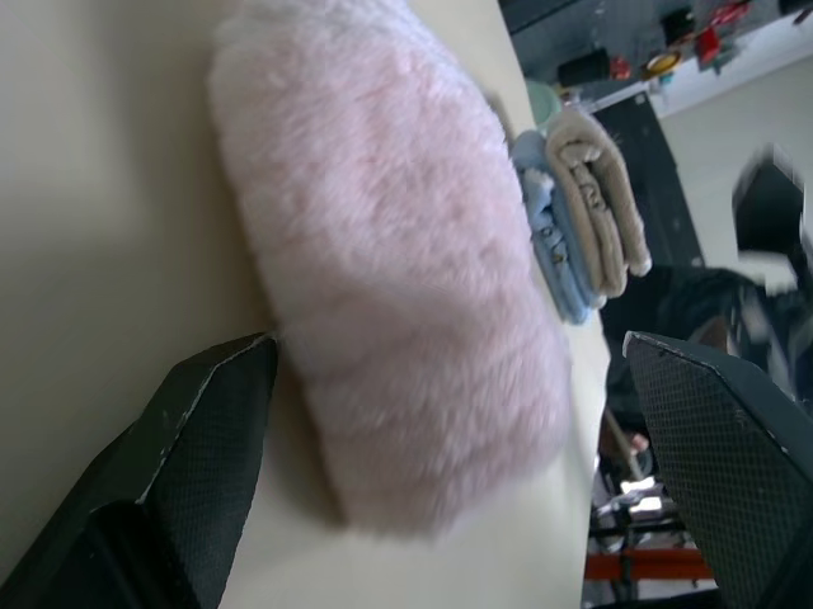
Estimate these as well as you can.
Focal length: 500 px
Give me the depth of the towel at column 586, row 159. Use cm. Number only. 38.7
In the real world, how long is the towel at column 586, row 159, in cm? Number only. 14.5
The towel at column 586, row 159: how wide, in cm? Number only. 5.3
